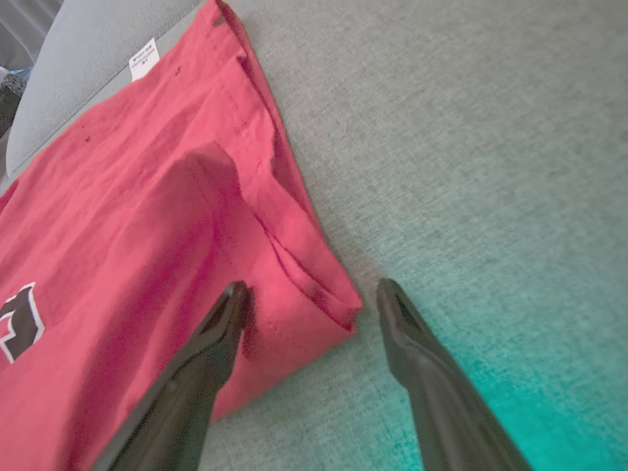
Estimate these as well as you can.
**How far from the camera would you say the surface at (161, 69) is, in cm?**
The surface at (161, 69) sits about 20.6 centimetres away.

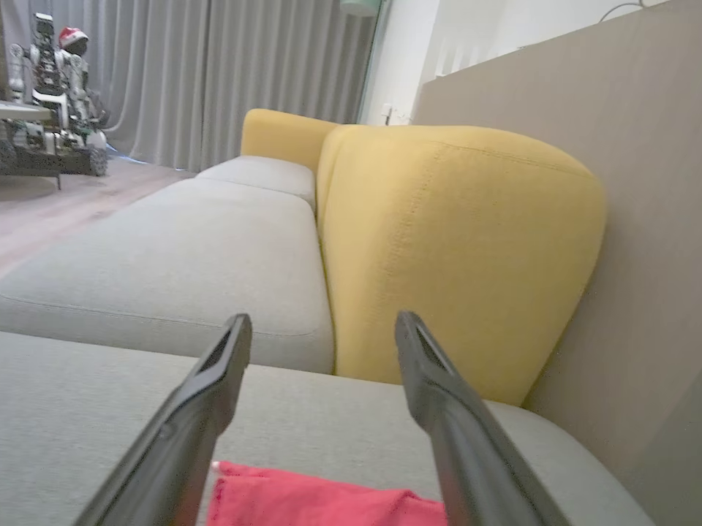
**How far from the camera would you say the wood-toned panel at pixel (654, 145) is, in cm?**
The wood-toned panel at pixel (654, 145) sits about 49.0 centimetres away.

